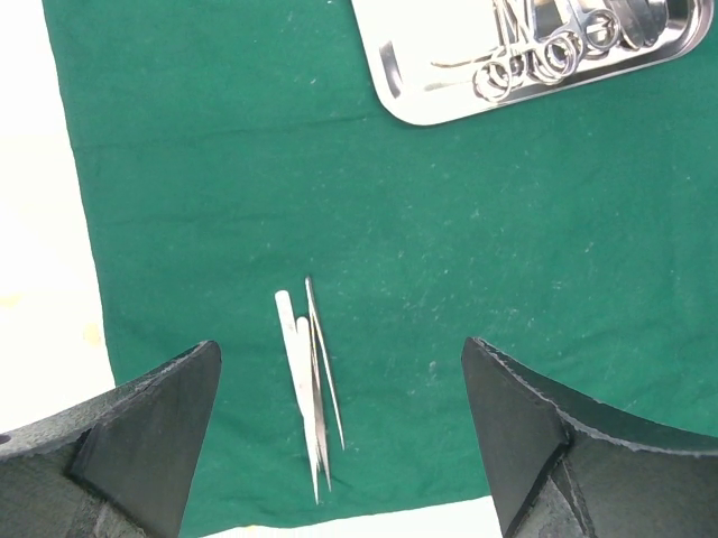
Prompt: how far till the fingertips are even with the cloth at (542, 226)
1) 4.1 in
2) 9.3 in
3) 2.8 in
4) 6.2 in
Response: 4)

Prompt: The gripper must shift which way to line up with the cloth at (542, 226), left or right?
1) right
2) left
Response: 1)

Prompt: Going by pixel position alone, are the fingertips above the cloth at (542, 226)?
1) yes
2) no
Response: 2)

